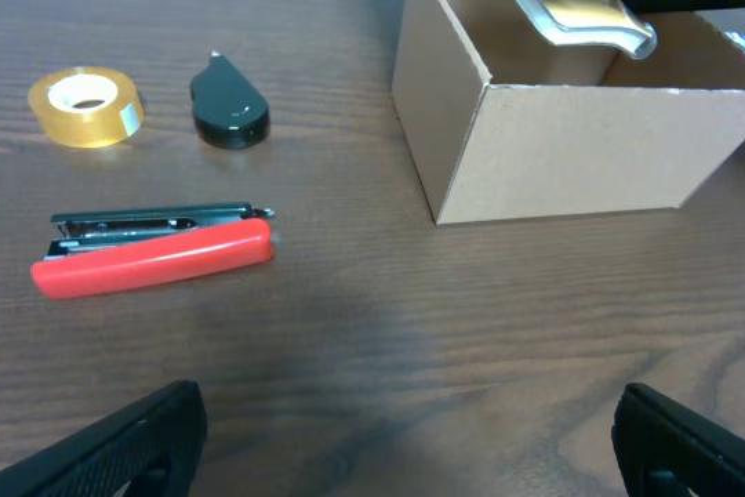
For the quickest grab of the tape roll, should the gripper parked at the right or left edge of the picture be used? left
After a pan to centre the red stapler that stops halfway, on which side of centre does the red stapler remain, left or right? left
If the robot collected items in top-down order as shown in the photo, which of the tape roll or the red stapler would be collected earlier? the tape roll
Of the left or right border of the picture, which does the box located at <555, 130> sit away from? left
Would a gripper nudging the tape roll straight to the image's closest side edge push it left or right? left
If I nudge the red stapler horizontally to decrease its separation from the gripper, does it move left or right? right
